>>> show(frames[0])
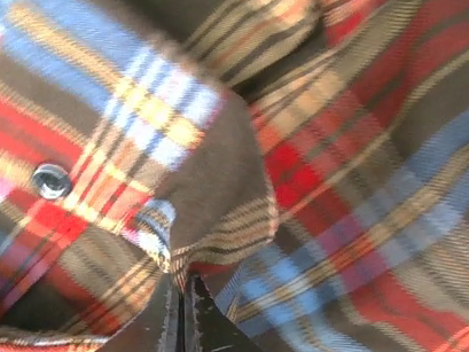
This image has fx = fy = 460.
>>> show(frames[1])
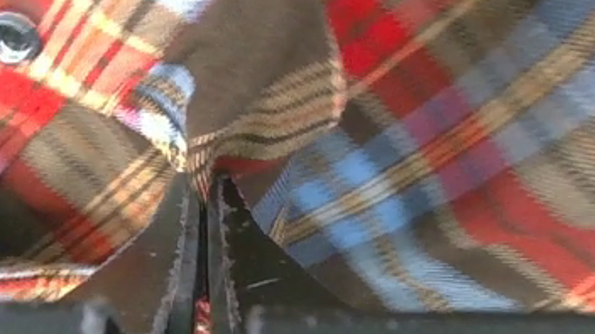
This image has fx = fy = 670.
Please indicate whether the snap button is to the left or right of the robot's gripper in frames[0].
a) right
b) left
b
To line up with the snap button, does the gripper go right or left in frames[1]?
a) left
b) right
a
